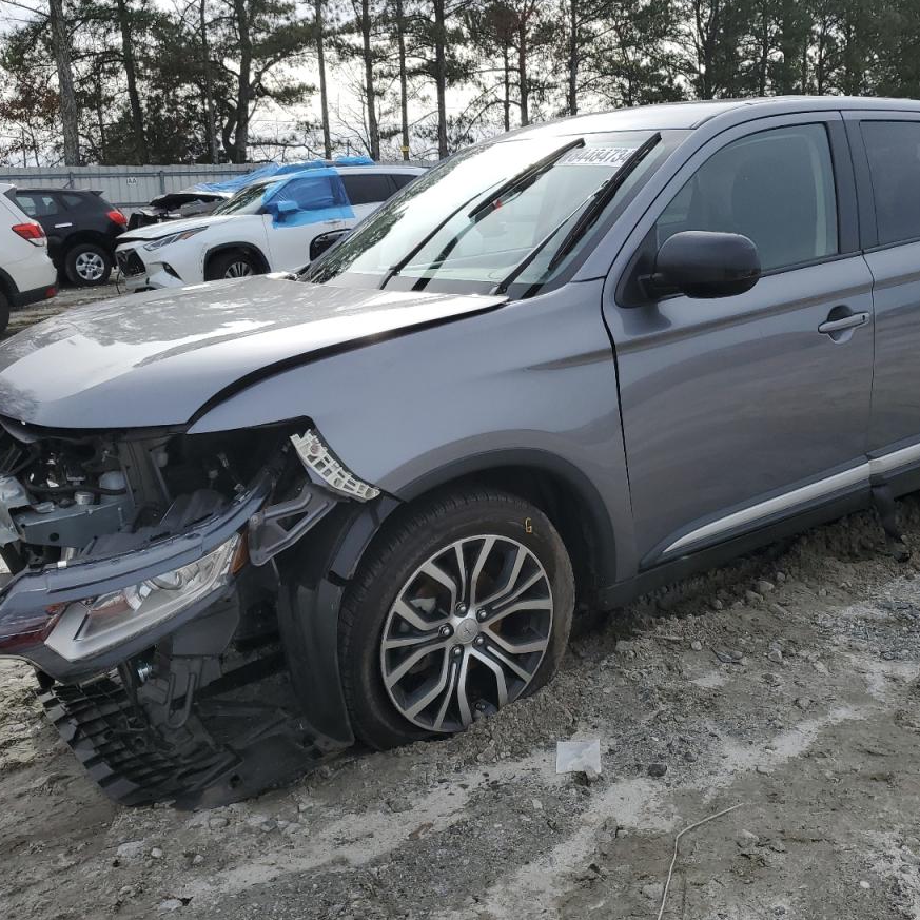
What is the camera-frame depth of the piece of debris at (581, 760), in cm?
294.5
